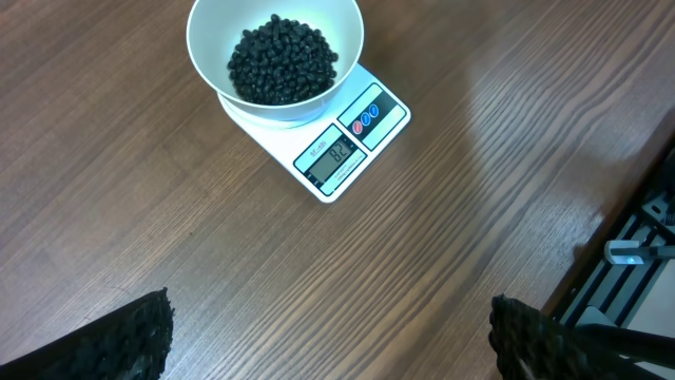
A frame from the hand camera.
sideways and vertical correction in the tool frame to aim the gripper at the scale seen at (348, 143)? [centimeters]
right by 1.1 centimeters and down by 4.9 centimeters
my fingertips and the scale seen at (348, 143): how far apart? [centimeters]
approx. 30.4 centimeters
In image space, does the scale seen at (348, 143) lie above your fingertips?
yes
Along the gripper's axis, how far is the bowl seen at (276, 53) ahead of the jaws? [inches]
approx. 13.0 inches
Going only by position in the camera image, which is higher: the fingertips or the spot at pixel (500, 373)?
the fingertips
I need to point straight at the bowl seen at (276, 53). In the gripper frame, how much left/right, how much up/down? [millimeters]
left by 68 millimeters and up by 43 millimeters
